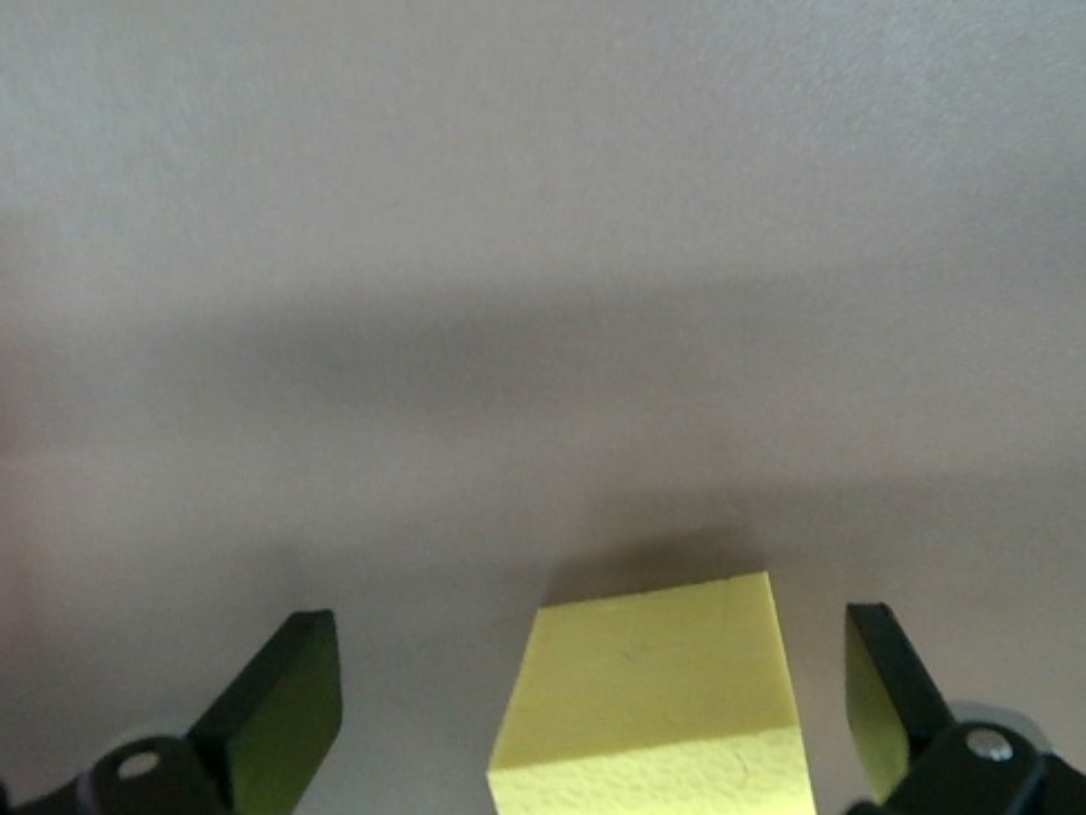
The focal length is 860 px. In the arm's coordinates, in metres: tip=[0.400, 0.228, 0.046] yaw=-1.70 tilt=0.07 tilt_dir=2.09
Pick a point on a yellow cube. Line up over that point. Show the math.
Yellow cube: at (649, 707)
Spot straight below the gripper: (616, 513)
Error right in the image: about 0.010 m
Error up in the image: about -0.023 m
Image right, in the arm's axes = (cos(yaw), sin(yaw)) = (cos(-1.70), sin(-1.70)) = (-0.129, -0.992)
Image up, in the arm's axes = (-sin(yaw), cos(yaw)) = (0.992, -0.129)
Move = error right * image right + error up * image up = 0.010 * (-0.129, -0.992) + (-0.023) * (0.992, -0.129) = (-0.024, -0.007) m
Target = tip + move = (0.400, 0.228) + (-0.024, -0.007) = (0.376, 0.221) m
Distance to move = sqrt((-0.024)^2 + (-0.007)^2) = 0.025 m
Lined up before moving (within 0.02 m)? 0.025 >= 0.02, so no
